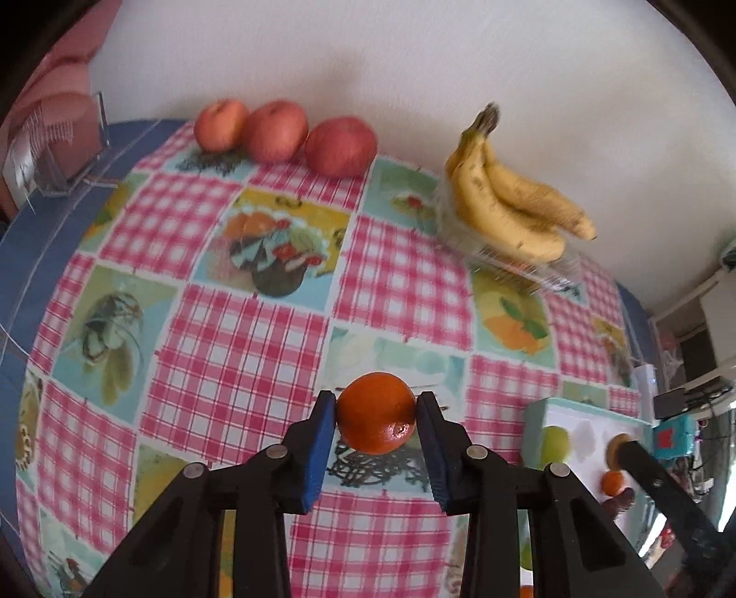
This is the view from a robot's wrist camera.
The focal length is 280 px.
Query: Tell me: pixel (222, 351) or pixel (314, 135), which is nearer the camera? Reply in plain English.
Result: Pixel (222, 351) is closest.
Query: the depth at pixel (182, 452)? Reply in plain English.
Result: The depth is 14.6 centimeters.
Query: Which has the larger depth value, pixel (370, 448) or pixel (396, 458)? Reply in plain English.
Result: pixel (396, 458)
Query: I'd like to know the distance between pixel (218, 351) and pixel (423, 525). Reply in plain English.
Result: Just about 19.9 centimeters.
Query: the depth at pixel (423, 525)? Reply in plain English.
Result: Approximately 17.1 centimeters.
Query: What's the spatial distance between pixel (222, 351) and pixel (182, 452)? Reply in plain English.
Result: Roughly 8.0 centimeters in a straight line.
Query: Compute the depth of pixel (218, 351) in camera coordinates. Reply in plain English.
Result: Roughly 18.1 centimeters from the viewpoint.
